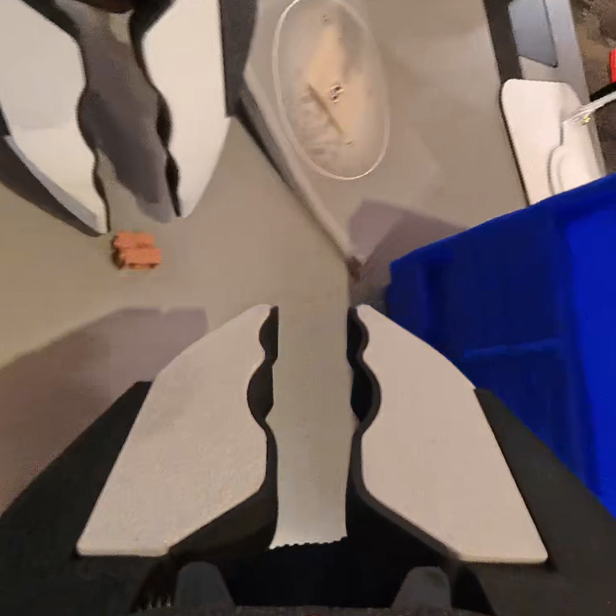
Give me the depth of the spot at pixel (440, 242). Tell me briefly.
Along the camera's viewing axis, the spot at pixel (440, 242) is 24.9 cm out.
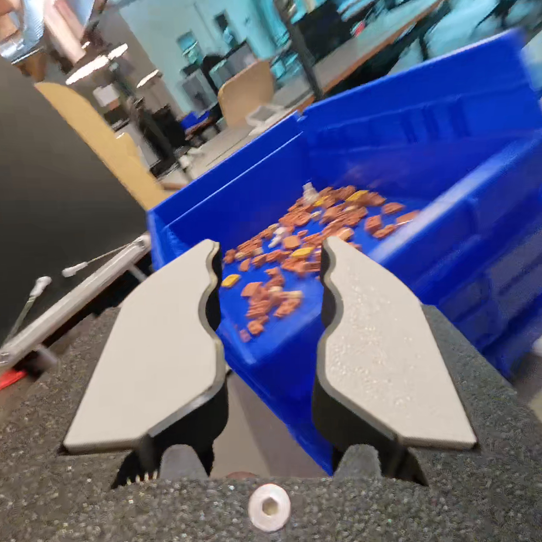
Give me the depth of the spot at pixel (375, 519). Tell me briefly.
Along the camera's viewing axis, the spot at pixel (375, 519) is 4.9 cm out.
